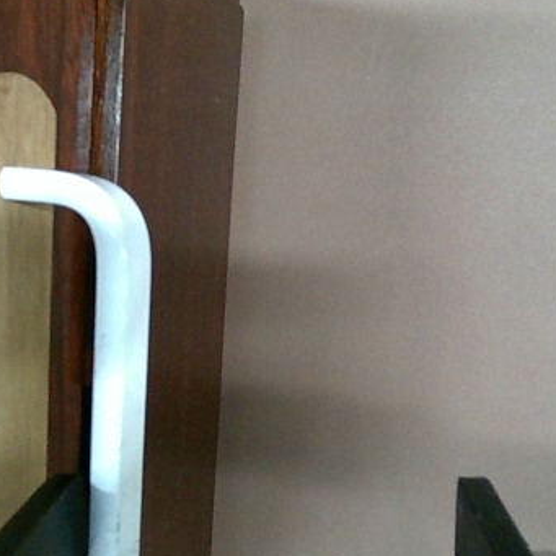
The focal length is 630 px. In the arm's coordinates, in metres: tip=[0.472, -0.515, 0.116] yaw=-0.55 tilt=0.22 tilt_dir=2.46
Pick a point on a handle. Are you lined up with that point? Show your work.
Handle: pixel (118, 397)
Where the gripper would land: (347, 391)
Error right in the picture ≈ -0.025 m
Error up in the picture ≈ 0.037 m
Picture right, in the arm's axes = (cos(yaw), sin(yaw)) = (cos(-0.55), sin(-0.55)) = (0.853, -0.523)
Picture up, in the arm's axes = (-sin(yaw), cos(yaw)) = (0.523, 0.853)
Move = error right × picture right + error up × picture up = -0.025 × (0.853, -0.523) + 0.037 × (0.523, 0.853) = (-0.002, 0.045) m
Target = tip + move = (0.472, -0.515) + (-0.002, 0.045) = (0.470, -0.470) m
Length of the move = √((-0.002)² + 0.045²) = 0.045 m
Lined up (within 0.02 m)? 0.045 ≥ 0.02, so no
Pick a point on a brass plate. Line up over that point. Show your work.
Brass plate: pixel (4, 299)
Where the gripper would land: (347, 391)
Error right in the picture ≈ -0.052 m
Error up in the picture ≈ 0.058 m
Picture right, in the arm's axes = (cos(yaw), sin(yaw)) = (cos(-0.55), sin(-0.55)) = (0.853, -0.523)
Picture up, in the arm's axes = (-sin(yaw), cos(yaw)) = (0.523, 0.853)
Move = error right × picture right + error up × picture up = -0.052 × (0.853, -0.523) + 0.058 × (0.523, 0.853) = (-0.014, 0.077) m
Target = tip + move = (0.472, -0.515) + (-0.014, 0.077) = (0.458, -0.438) m
Length of the move = √((-0.014)² + 0.077²) = 0.078 m
Lined up before the move (within 0.02 m)? 0.078 ≥ 0.02, so no
